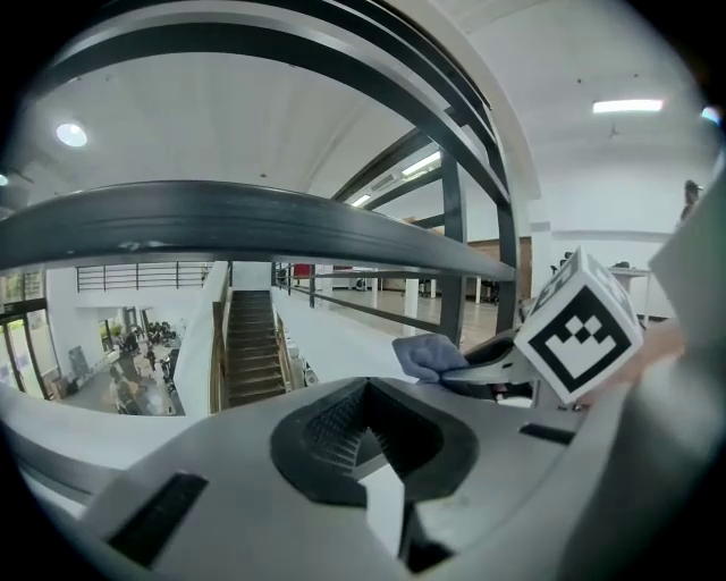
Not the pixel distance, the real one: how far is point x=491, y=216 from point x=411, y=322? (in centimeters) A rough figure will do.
425 centimeters
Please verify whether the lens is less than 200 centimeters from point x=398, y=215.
nope
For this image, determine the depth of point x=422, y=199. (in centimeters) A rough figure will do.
476 centimeters
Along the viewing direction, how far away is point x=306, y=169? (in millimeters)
4212 millimeters
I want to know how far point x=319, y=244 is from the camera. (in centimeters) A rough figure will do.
13 centimeters
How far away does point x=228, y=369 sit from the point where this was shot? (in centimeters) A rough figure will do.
288 centimeters
